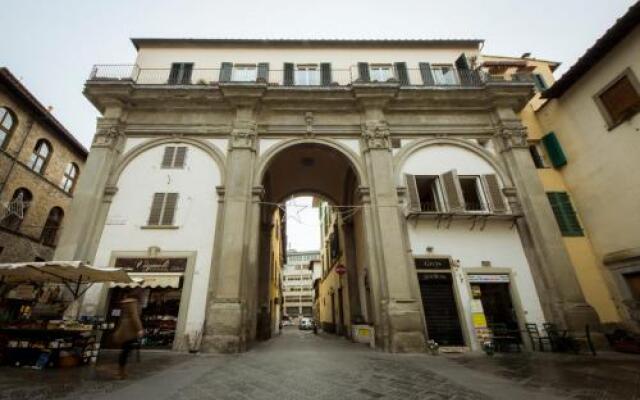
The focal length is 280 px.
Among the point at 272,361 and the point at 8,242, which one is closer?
the point at 272,361

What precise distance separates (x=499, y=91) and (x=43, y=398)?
1658 centimetres

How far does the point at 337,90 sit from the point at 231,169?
5847mm

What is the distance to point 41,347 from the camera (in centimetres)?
657

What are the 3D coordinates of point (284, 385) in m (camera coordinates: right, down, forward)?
(-0.63, 3.28, 5.01)

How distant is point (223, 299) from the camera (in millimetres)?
9305

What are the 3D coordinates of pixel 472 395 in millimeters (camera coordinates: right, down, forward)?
(2317, 2970, 4312)

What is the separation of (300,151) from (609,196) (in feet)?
40.6

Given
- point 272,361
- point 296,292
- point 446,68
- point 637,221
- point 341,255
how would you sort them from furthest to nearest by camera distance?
point 296,292
point 341,255
point 446,68
point 637,221
point 272,361

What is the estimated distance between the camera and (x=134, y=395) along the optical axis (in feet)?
13.9

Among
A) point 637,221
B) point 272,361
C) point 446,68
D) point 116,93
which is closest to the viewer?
point 272,361

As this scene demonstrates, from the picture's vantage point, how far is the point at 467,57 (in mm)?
15180

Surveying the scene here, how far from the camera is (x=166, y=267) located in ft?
33.0

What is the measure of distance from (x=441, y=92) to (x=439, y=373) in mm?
11291

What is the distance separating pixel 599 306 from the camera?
9867mm

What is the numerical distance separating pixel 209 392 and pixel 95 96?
13342mm

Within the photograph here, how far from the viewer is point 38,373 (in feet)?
19.1

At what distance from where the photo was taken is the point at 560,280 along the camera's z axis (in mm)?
9742

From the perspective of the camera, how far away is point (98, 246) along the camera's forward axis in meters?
10.3

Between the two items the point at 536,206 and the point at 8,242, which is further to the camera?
the point at 8,242

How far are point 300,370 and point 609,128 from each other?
13.2m

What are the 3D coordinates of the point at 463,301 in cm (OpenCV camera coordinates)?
(502, 355, 993)

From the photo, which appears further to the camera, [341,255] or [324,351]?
[341,255]
